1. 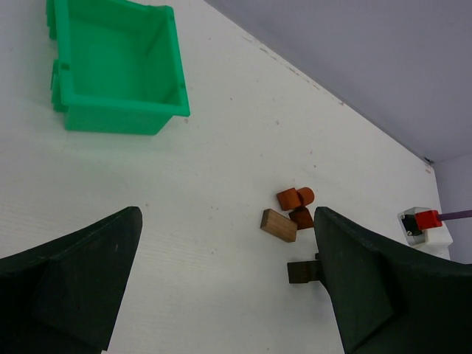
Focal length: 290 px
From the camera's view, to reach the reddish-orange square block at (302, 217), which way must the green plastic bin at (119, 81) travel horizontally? right
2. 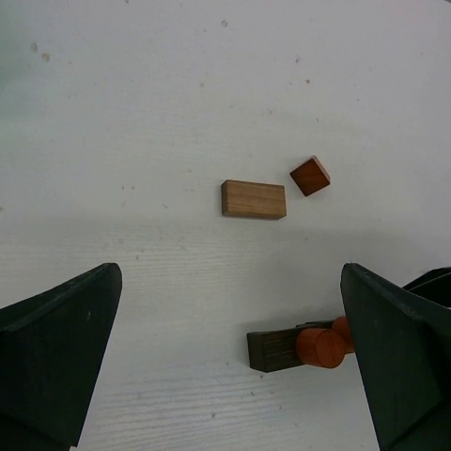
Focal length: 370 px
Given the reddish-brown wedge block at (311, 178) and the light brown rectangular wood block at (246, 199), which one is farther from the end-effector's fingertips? the reddish-brown wedge block
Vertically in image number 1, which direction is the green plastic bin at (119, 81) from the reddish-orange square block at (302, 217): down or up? up
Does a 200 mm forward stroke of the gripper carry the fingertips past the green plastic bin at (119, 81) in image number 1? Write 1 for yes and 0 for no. 0
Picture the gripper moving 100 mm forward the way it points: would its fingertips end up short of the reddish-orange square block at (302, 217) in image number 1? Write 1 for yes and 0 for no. 1
